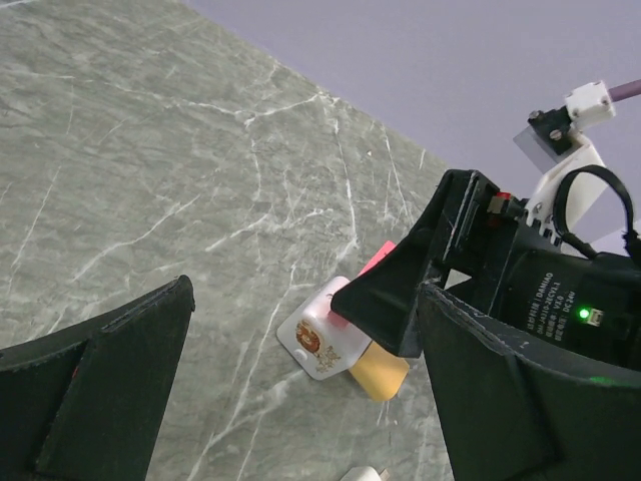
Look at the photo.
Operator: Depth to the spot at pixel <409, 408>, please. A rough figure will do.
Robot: Estimated at 37 cm.
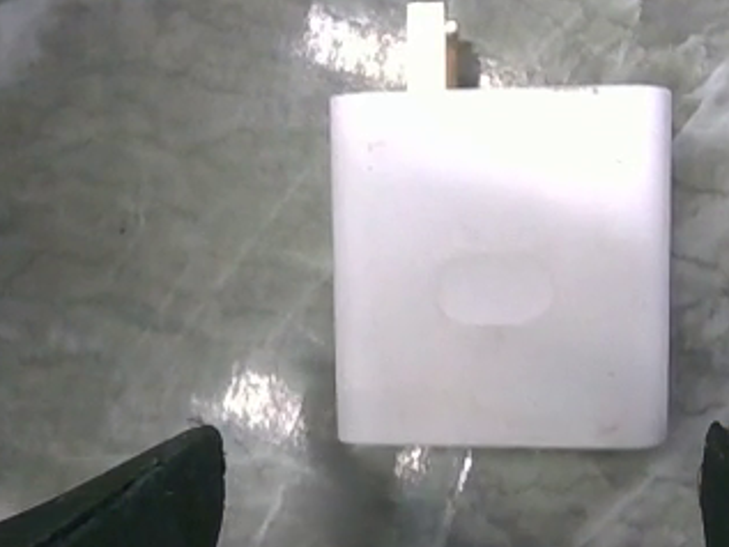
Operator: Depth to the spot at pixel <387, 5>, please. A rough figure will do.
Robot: Estimated at 17 cm.
